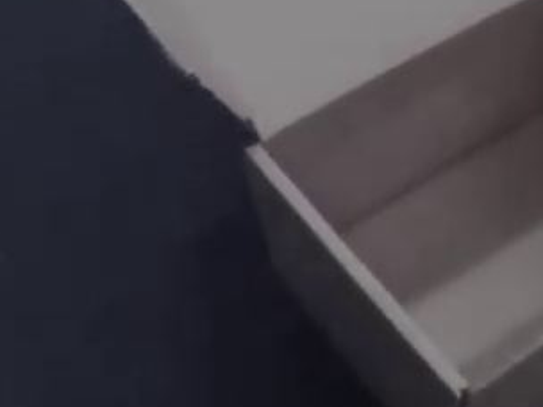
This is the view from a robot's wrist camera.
Estimate the distance that separates the point at (465, 79) and the point at (527, 375). In centimetres, please.

14.6 cm

I want to know how far the point at (109, 370) is from the point at (320, 188). In centimetres, please.

11.9 cm

What is the distance between the camera and the point at (247, 259)? In centimetres, please.

44.0 cm

How far from the camera would you say the point at (527, 375) is? In centimetres, please.

31.9 cm

Can you tell if the point at (91, 149) is closer to the camera than the point at (465, 79)?

no

